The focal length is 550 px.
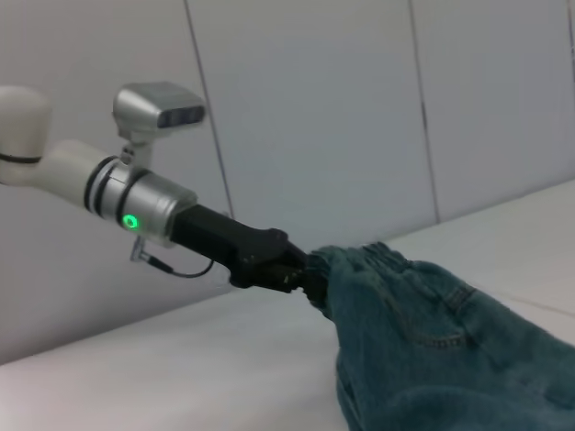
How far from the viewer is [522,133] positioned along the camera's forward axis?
1.06 metres

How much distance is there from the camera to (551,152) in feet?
3.63

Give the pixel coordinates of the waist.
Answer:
(364, 260)

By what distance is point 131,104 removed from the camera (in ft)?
1.62

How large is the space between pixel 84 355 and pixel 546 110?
0.92 metres

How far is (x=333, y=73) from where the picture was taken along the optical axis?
889 millimetres

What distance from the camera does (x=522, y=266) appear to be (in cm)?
73.4

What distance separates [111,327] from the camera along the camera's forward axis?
2.714 ft

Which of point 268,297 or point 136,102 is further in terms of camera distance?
point 268,297

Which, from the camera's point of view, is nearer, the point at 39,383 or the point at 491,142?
the point at 39,383

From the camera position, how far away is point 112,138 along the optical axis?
0.78m

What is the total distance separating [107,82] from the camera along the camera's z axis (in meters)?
0.77

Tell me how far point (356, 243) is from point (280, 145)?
8.86 inches

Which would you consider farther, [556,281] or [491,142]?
[491,142]

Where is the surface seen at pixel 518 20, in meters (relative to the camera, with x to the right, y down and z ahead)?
(0.415, -0.351, 1.004)

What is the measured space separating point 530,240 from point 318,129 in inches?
14.38

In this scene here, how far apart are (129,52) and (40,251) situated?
0.30 meters

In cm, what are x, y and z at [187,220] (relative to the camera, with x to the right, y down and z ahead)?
(-9.3, 0.5, 52.0)
